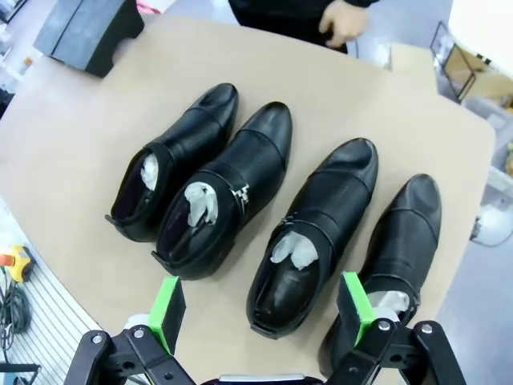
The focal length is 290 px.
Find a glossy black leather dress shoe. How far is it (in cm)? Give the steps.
Location: (326, 210)
Endpoints: (282, 220), (342, 251)
Apparent span = sqrt((342 - 282)^2 + (251 - 220)^2) = 68 px
Physical span: about 7.1 cm
Distance from the camera = focal length * physical span / apparent span = 290 * 7.1 / 68 = 30.3 cm
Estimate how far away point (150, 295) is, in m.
0.40
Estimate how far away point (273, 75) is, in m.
0.45
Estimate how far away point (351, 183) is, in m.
0.33
